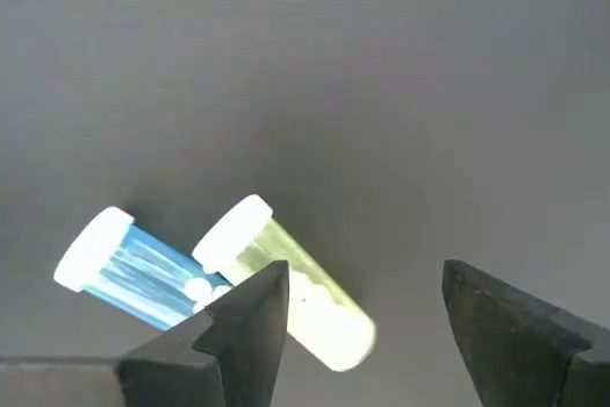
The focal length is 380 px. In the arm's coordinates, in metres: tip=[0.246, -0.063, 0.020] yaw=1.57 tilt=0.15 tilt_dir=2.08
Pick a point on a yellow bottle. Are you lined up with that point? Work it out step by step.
Yellow bottle: pixel (300, 305)
Spot straight below the gripper: (342, 240)
Offset right in the image ≈ -0.018 m
Offset up in the image ≈ -0.016 m
Image right, in the arm's axes = (cos(yaw), sin(yaw)) = (cos(1.57), sin(1.57)) = (0.001, 1.000)
Image up, in the arm's axes = (-sin(yaw), cos(yaw)) = (-1.000, 0.001)
Move = offset right · image right + offset up · image up = -0.018 · (0.001, 1.000) + (-0.016) · (-1.000, 0.001) = (0.016, -0.018) m
Goal = tip + move = (0.246, -0.063) + (0.016, -0.018) = (0.262, -0.081) m
Distance to move = √(0.016² + (-0.018)²) = 0.024 m
Lined up (within 0.02 m)? 0.024 ≥ 0.02, so no
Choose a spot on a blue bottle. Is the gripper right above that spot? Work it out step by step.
Blue bottle: pixel (127, 270)
Spot straight below the gripper: (342, 240)
Offset right in the image ≈ -0.071 m
Offset up in the image ≈ 0.000 m
Image right, in the arm's axes = (cos(yaw), sin(yaw)) = (cos(1.57), sin(1.57)) = (0.001, 1.000)
Image up, in the arm's axes = (-sin(yaw), cos(yaw)) = (-1.000, 0.001)
Move = offset right · image right + offset up · image up = -0.071 · (0.001, 1.000) + 0.000 · (-1.000, 0.001) = (0.000, -0.071) m
Goal = tip + move = (0.246, -0.063) + (0.000, -0.071) = (0.246, -0.134) m
Distance to move = √(0.000² + (-0.071)²) = 0.071 m
Lined up (within 0.02 m)? 0.071 ≥ 0.02, so no
